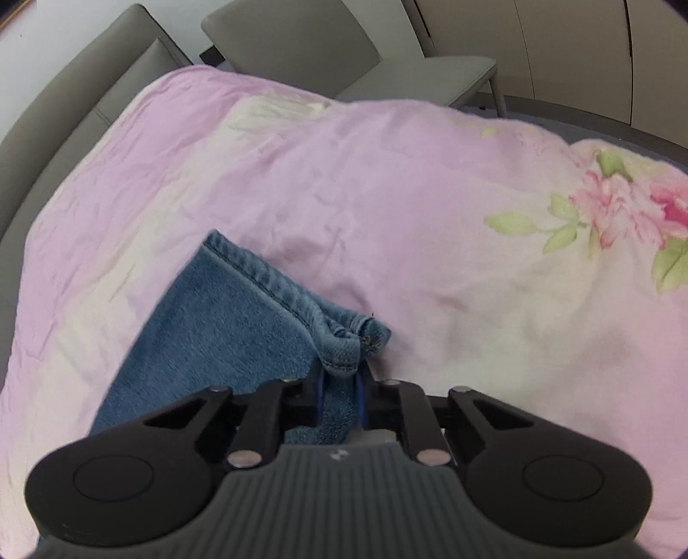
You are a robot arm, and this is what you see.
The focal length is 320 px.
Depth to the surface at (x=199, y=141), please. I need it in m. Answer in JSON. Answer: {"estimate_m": 0.474}
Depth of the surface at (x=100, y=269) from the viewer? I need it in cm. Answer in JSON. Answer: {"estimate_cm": 42.5}
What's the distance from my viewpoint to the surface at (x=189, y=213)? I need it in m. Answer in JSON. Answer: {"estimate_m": 0.343}
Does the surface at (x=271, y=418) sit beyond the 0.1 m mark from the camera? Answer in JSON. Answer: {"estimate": false}
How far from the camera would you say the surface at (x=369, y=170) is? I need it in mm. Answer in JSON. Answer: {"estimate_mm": 237}
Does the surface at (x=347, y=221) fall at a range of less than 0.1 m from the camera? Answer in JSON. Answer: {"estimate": false}
